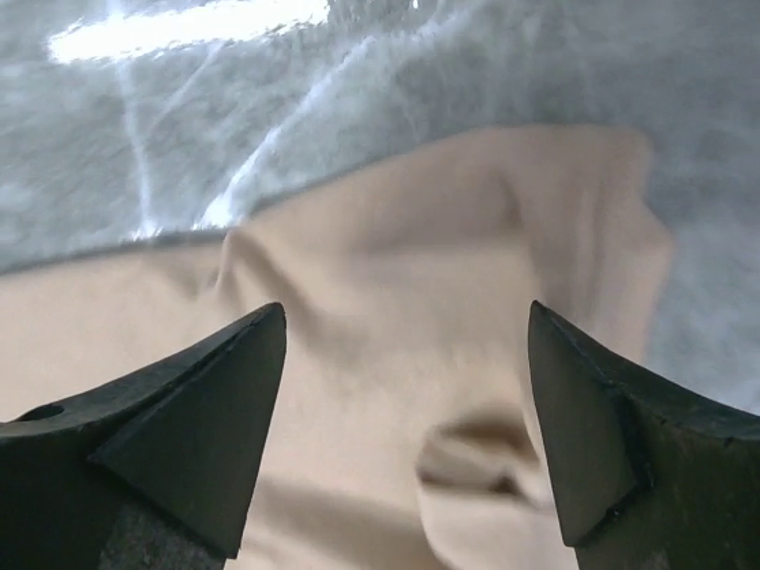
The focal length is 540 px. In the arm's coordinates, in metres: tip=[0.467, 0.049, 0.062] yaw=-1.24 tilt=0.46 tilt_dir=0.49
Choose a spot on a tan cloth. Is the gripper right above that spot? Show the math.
Tan cloth: at (407, 266)
Spot straight below the gripper: (418, 253)
Gap right in the image ≈ -0.004 m
Gap up in the image ≈ -0.005 m
Image right, in the arm's axes = (cos(yaw), sin(yaw)) = (cos(-1.24), sin(-1.24)) = (0.325, -0.946)
Image up, in the arm's axes = (-sin(yaw), cos(yaw)) = (0.946, 0.325)
Move = gap right × image right + gap up × image up = -0.004 × (0.325, -0.946) + (-0.005) × (0.946, 0.325) = (-0.006, 0.002) m
New position = tip + move = (0.467, 0.049) + (-0.006, 0.002) = (0.461, 0.051) m
Length of the move = √((-0.006)² + 0.002²) = 0.006 m
Lined up (within 0.02 m)? 0.006 < 0.02, so yes
